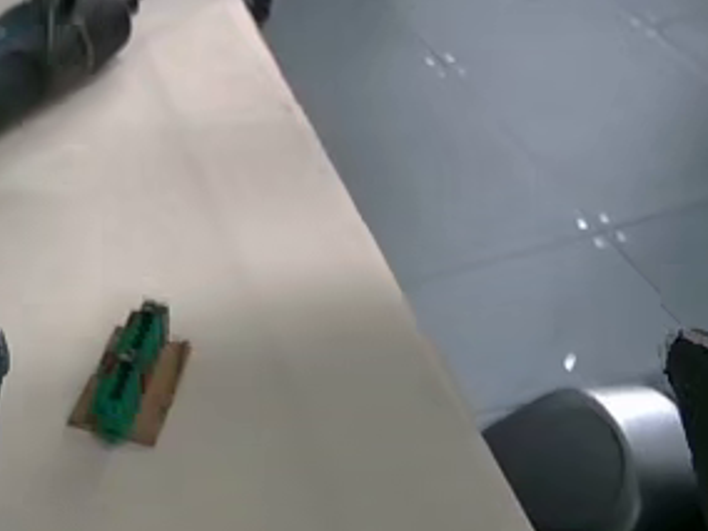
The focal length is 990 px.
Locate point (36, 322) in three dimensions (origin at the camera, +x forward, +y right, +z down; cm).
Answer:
(31.6, -10.5, 1.9)

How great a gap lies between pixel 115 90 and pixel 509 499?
0.24 metres

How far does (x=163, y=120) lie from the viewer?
0.40 metres

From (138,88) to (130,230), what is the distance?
8.7cm

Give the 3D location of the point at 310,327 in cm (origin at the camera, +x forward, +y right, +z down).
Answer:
(32.9, -1.6, 2.1)

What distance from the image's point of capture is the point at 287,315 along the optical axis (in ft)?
1.09

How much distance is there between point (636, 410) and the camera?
432mm

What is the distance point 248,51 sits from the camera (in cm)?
44.2

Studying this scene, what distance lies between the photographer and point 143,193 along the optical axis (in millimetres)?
367

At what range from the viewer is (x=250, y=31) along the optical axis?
45.3 centimetres

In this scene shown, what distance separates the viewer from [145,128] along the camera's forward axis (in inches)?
15.60

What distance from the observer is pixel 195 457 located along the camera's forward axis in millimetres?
288

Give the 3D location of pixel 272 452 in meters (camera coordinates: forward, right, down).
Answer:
(0.293, -0.025, 0.056)

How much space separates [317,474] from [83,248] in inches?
4.80

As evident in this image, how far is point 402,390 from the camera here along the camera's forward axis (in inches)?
12.44
